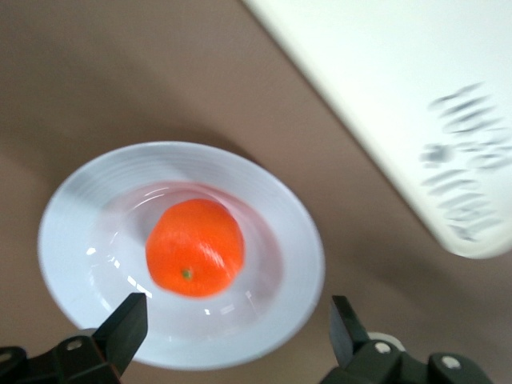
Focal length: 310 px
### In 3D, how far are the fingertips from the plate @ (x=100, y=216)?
5.5 in.

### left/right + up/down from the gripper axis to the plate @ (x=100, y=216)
4.4 in left, 1.6 in up.

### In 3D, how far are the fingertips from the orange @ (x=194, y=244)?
2.6 in.

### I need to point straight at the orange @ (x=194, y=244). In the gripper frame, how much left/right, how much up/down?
1.3 in left, 1.0 in up.

